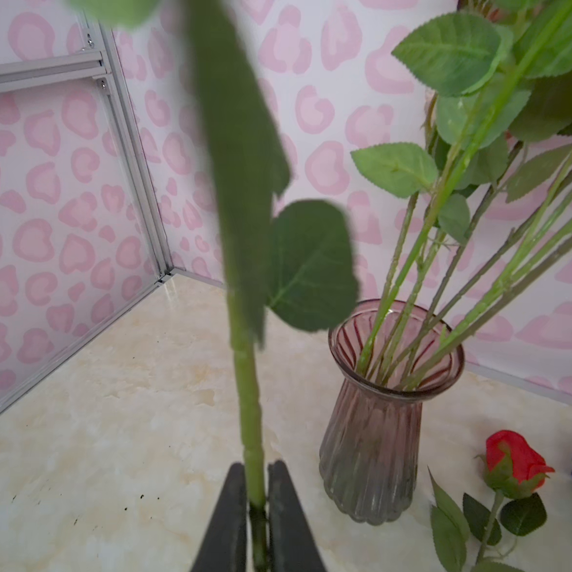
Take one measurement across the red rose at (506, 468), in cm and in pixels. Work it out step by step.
Real size ≈ 5.7 cm
Opposite edges: (489, 485), (530, 447)
Size in pixels = √((530 − 489)² + (485 − 447)²) = 56 px
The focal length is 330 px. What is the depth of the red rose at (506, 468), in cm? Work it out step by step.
Depth = focal length × real size / size in pixels = 330 × 5.7 / 56 = 33.6 cm
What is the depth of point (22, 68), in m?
0.465
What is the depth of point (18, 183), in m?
0.525
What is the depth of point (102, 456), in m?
0.433
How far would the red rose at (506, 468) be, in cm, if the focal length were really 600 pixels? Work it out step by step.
Depth = focal length × real size / size in pixels = 600 × 5.7 / 56 = 61.1 cm
